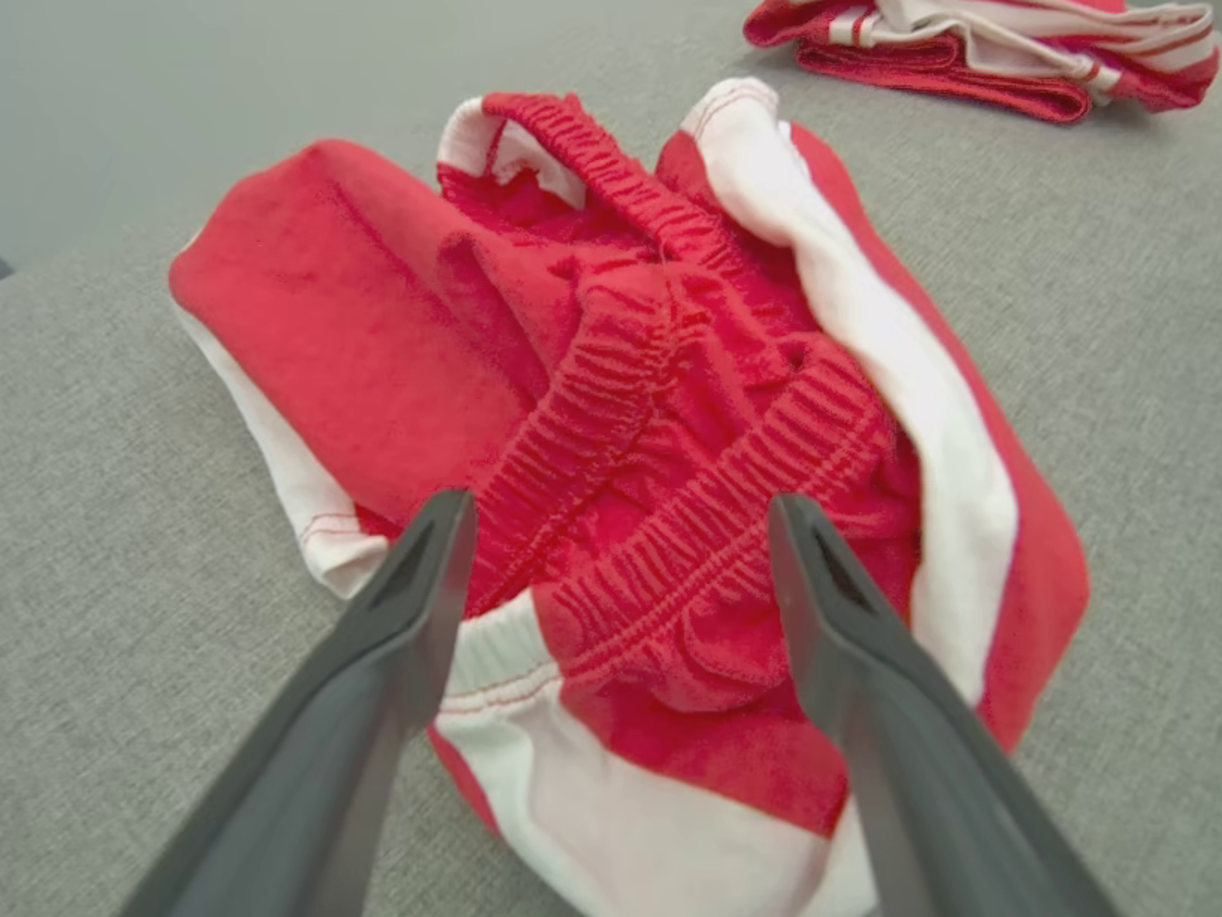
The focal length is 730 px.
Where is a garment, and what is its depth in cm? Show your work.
Location: (1013, 35)
Opposite edges: (752, 42), (1213, 42)
Span in pixels = 1213 - 752 = 461 px
Physical span ~ 17.5 cm
Depth = focal length * physical span / span in pixels = 730 * 17.5 / 461 = 27.7 cm
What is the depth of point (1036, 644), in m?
0.12
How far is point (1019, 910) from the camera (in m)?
0.05
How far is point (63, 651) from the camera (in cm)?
15.8
